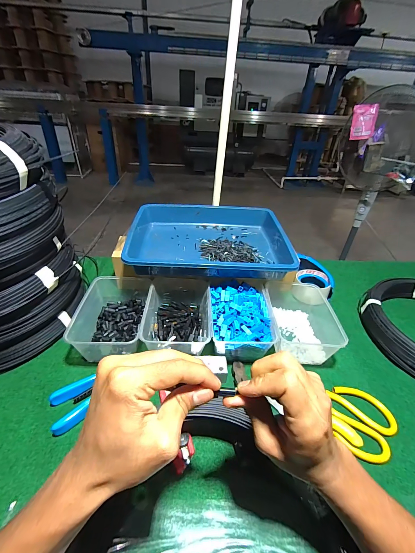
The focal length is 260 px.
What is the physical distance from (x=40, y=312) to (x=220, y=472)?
381mm

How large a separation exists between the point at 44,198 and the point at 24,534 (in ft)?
1.290

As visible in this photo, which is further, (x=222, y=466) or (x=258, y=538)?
(x=222, y=466)

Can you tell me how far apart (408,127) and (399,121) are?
4.8 cm

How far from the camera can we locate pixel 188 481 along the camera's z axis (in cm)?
32.1

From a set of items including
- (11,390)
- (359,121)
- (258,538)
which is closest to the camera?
(258,538)

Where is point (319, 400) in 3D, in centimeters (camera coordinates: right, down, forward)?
(9.0, 10.0, 20.5)

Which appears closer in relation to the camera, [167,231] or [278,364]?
[278,364]

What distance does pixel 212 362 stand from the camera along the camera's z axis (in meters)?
0.436

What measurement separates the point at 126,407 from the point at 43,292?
344 millimetres

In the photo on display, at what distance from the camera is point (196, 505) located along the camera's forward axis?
0.301m

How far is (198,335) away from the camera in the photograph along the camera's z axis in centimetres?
47.9

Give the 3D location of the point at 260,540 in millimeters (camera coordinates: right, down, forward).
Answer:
(57, 286, 277)

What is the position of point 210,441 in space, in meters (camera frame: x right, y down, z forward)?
(0.004, 0.234, 0.362)

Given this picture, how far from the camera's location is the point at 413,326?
1.831 ft

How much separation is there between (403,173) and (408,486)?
684 millimetres

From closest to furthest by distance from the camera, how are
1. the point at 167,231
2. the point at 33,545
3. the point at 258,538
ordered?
the point at 33,545 → the point at 258,538 → the point at 167,231

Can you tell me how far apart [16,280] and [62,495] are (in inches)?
12.97

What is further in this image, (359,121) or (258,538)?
(359,121)

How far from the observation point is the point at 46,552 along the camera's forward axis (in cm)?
16.5

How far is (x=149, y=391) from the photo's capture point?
182 millimetres

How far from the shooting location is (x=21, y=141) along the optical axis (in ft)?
1.226

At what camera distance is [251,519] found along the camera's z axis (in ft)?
0.952
